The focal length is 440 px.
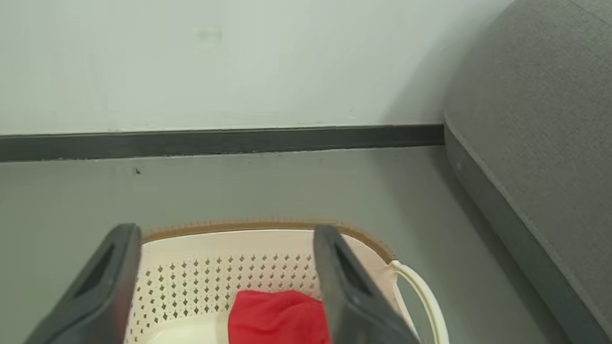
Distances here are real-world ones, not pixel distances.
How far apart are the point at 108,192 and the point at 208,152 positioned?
0.183 m

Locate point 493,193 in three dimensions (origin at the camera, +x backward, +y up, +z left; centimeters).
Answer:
(-65.2, -3.3, -25.5)

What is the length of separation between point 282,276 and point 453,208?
1.229ft

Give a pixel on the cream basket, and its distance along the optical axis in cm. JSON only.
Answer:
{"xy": [186, 274], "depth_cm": 45.7}

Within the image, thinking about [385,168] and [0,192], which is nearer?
[0,192]

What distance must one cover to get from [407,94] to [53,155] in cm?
59.4

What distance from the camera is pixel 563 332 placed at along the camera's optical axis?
0.620m

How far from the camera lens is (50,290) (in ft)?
1.612

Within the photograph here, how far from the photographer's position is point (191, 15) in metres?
0.587

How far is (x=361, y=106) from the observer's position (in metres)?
0.776

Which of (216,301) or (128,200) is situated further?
(128,200)

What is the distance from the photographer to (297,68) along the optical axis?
691 millimetres

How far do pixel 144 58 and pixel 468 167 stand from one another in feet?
1.638

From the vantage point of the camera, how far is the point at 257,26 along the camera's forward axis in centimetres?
62.7

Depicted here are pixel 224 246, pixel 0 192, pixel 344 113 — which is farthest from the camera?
pixel 344 113

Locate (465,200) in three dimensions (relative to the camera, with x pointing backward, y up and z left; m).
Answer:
(-0.779, -0.051, -0.262)

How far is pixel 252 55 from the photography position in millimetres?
653

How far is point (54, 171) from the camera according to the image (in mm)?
636
